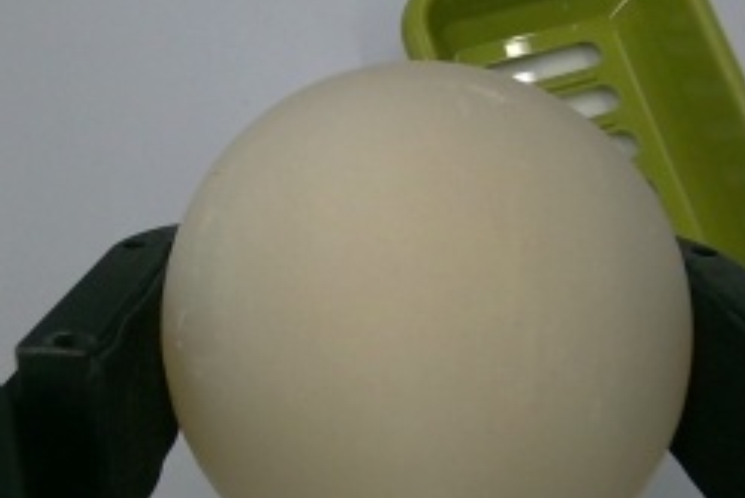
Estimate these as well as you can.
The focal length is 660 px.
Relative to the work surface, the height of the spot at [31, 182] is 0 centimetres.
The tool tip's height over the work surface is 11 centimetres.
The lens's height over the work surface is 22 centimetres.
